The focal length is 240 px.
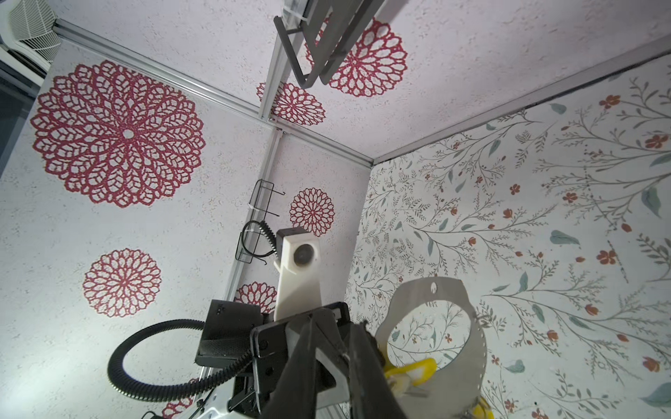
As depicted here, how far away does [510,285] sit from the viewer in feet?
1.180

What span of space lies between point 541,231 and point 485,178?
0.134 metres

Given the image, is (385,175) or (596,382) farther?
(385,175)

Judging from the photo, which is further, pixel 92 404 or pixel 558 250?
pixel 92 404

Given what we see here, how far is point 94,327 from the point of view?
0.606 meters

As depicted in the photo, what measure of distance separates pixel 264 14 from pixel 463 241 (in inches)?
21.47

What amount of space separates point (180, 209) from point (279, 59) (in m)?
0.497

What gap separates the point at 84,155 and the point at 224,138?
1.125 ft

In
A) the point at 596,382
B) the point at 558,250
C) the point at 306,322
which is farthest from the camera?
the point at 558,250

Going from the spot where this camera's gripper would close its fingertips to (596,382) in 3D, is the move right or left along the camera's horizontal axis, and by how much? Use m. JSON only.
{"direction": "right", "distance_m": 0.291}

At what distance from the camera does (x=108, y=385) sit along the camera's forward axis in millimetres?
611

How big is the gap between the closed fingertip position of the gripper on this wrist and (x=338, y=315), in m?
0.168

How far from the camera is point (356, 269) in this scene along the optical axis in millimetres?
778

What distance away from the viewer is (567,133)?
346 mm

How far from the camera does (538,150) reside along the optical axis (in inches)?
14.76

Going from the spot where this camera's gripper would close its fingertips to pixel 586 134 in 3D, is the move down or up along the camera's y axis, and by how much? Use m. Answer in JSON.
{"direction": "up", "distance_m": 0.140}

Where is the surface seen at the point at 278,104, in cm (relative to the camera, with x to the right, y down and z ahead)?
(-17.0, -28.3, 71.5)

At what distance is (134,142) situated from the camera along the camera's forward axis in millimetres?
659

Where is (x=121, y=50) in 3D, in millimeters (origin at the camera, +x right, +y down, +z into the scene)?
(-577, -390, 636)

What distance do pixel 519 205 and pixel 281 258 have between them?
0.385 m

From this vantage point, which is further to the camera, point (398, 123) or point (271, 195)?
point (271, 195)

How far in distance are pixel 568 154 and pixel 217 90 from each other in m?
0.835

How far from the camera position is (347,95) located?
59.3cm

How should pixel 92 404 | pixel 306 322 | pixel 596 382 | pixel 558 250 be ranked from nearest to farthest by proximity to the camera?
pixel 306 322 < pixel 596 382 < pixel 558 250 < pixel 92 404

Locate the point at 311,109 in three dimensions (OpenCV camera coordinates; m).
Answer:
(-0.064, -0.261, 0.695)

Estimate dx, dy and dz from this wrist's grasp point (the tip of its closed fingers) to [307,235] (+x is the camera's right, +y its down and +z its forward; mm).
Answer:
(-25, -21, 133)

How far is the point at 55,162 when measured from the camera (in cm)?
59.4
